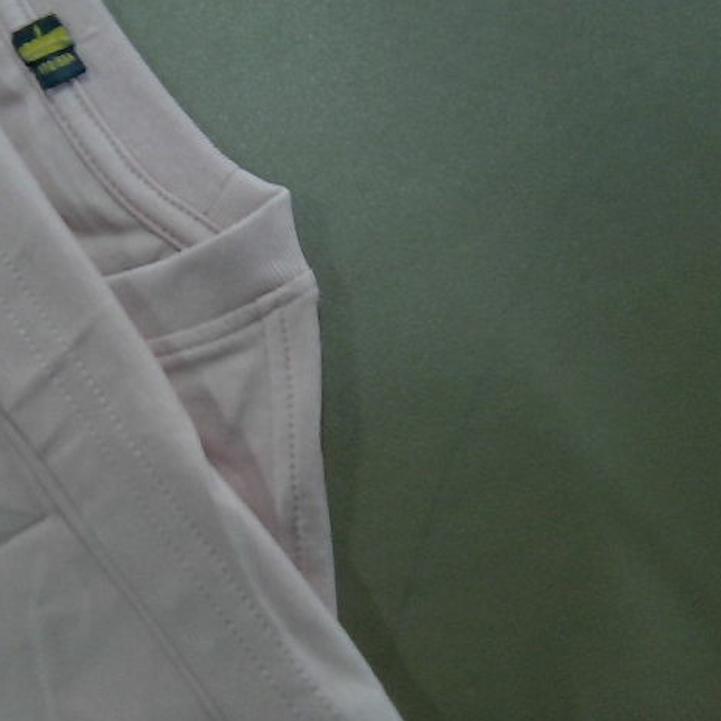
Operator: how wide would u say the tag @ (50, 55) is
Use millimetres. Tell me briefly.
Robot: The physical width of the tag @ (50, 55) comes out to 12 mm.
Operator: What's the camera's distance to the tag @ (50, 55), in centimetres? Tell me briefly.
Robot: Relative to the camera, the tag @ (50, 55) sits at a depth of 16.5 cm.
